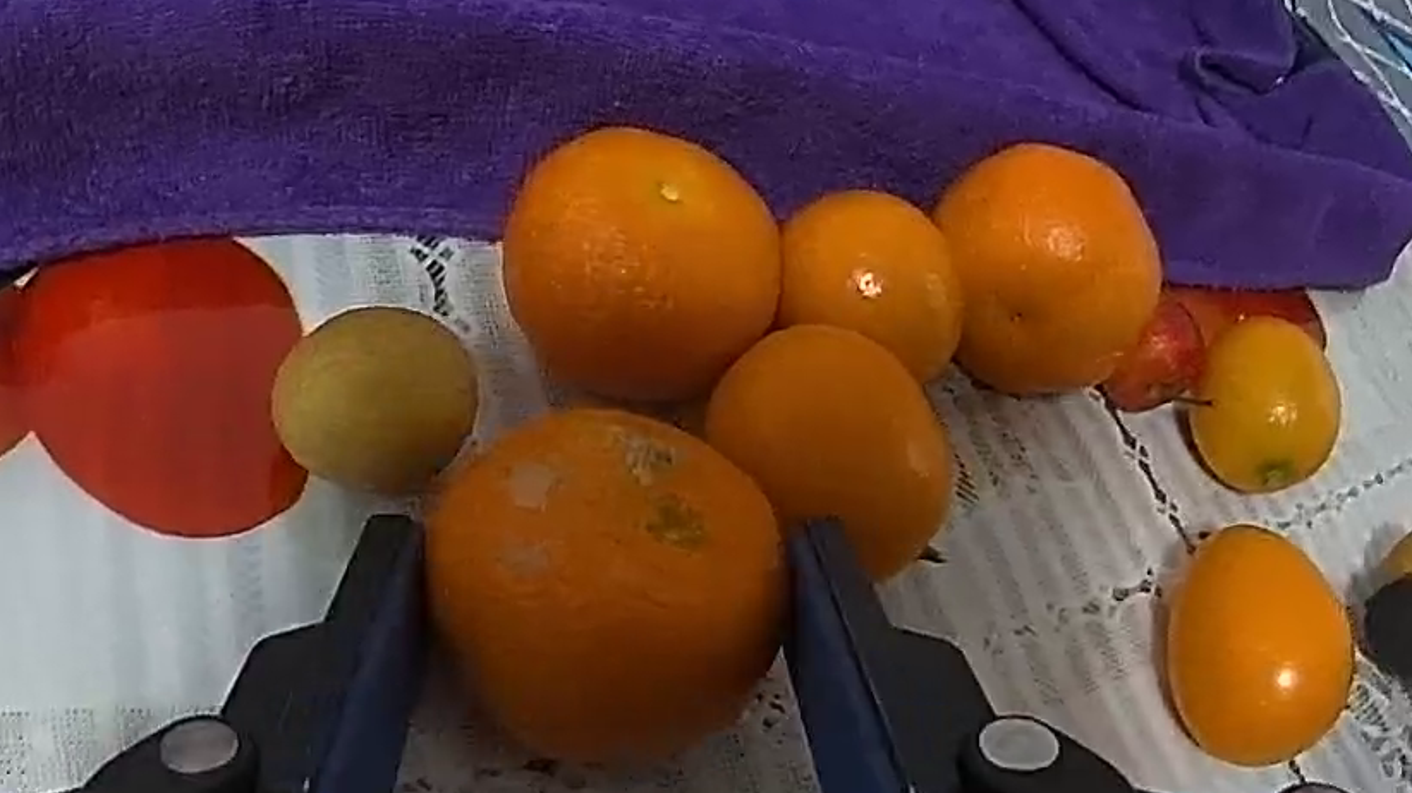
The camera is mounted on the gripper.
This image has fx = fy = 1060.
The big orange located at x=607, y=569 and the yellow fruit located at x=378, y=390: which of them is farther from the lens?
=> yellow fruit
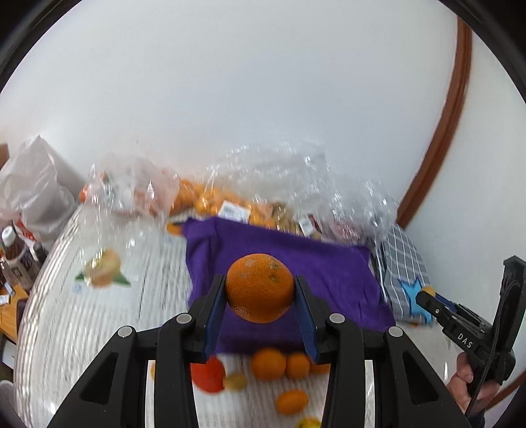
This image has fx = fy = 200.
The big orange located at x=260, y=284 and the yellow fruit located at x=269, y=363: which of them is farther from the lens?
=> yellow fruit
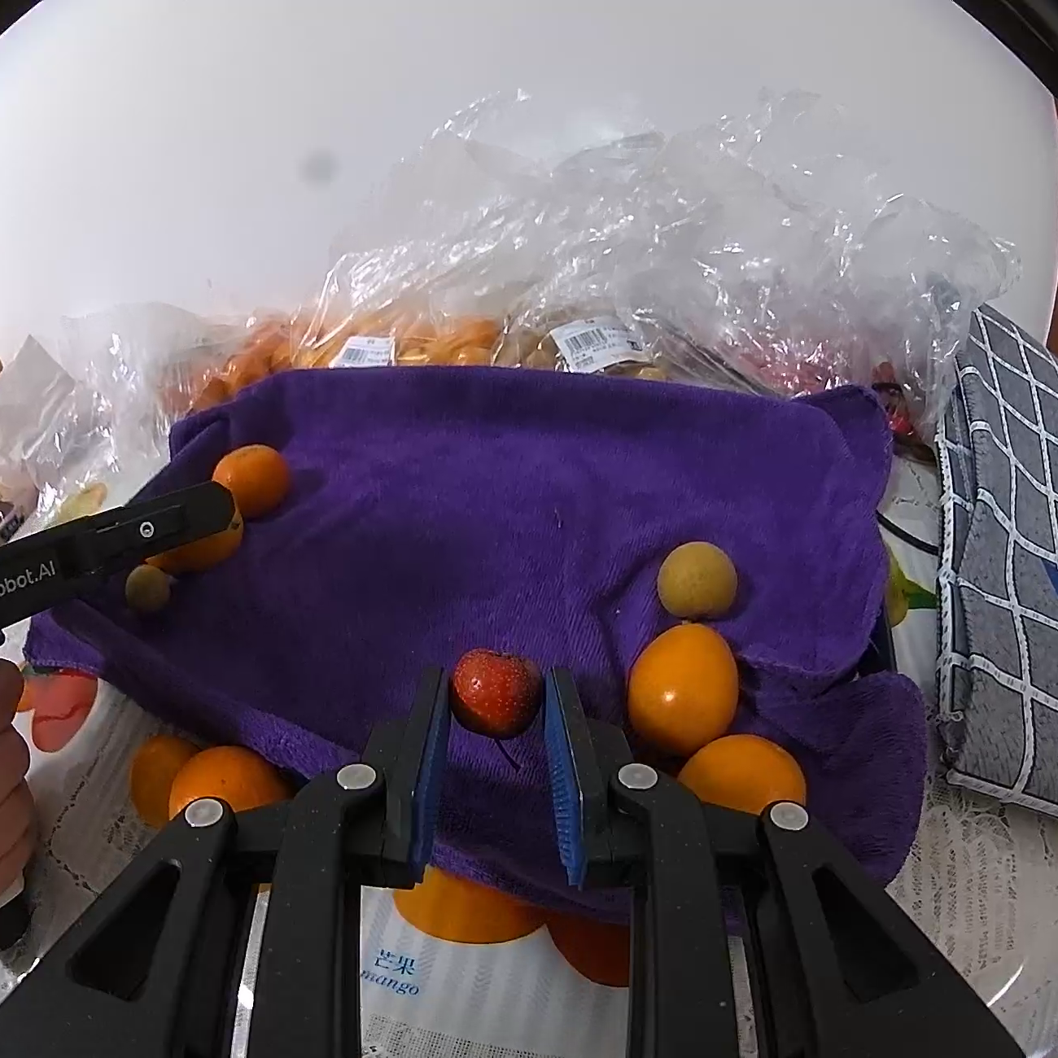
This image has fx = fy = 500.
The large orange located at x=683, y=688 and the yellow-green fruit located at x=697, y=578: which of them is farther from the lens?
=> yellow-green fruit
